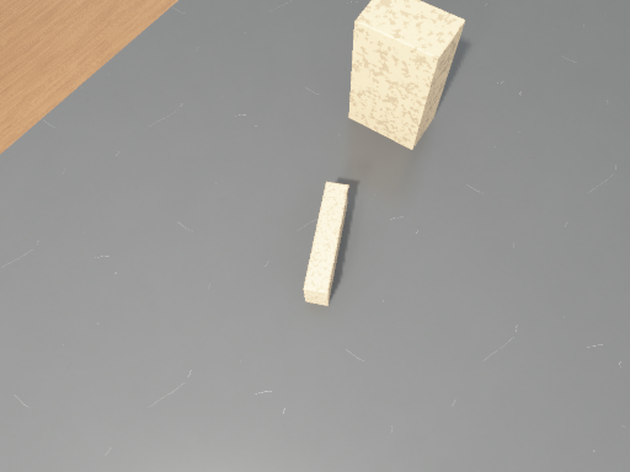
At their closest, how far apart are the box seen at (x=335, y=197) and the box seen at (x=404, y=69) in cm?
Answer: 6.8 centimeters
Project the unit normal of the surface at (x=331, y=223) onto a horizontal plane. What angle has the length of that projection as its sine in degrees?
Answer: 0 deg
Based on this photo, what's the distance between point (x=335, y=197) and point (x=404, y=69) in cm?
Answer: 9.4 centimeters
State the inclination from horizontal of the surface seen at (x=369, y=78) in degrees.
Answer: 90 deg
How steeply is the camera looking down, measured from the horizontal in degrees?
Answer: 67 deg
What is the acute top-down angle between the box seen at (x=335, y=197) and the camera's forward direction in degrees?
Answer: 15 deg
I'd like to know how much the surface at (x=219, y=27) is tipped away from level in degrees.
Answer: 0 deg
